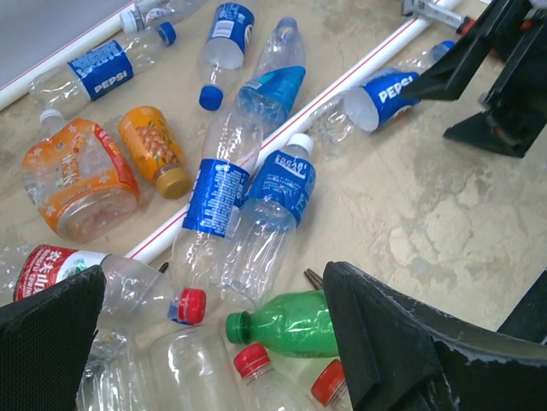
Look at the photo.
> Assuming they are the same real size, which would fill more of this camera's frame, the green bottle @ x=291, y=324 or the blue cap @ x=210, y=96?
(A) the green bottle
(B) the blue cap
A
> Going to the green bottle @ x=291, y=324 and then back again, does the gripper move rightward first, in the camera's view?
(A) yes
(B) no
A
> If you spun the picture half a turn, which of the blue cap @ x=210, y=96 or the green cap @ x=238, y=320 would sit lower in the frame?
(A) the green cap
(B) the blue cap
B
